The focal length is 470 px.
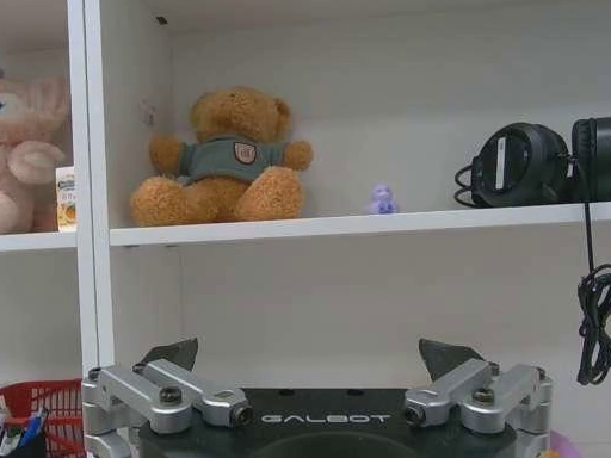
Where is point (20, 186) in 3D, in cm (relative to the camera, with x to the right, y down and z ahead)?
(-41.4, -6.2, 66.2)

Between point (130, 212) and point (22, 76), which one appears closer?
point (130, 212)

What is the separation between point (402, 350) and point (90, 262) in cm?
47.1

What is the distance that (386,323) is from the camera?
2.389ft

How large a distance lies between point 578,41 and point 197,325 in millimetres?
731

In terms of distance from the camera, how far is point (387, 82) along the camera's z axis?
0.737m

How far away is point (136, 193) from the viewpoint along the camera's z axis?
52.6 centimetres

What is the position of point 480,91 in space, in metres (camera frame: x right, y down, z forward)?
(0.267, -0.211, 0.729)

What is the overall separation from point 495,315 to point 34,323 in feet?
2.443

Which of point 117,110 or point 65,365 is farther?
point 65,365

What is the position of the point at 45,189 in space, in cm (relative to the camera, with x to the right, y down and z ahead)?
(-41.2, -6.4, 72.5)

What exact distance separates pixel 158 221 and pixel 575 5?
691 millimetres

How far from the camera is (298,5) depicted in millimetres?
687

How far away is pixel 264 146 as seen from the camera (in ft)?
2.137

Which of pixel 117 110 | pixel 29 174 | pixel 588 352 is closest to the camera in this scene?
pixel 588 352

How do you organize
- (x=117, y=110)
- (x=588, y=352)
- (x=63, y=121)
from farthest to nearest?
(x=63, y=121)
(x=117, y=110)
(x=588, y=352)

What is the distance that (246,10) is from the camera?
27.31 inches

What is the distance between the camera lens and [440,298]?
2.376ft

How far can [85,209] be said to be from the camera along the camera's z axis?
0.512m

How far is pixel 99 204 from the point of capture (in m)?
0.511

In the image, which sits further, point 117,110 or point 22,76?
point 22,76

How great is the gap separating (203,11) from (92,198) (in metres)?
0.350

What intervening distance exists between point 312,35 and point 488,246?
0.428m
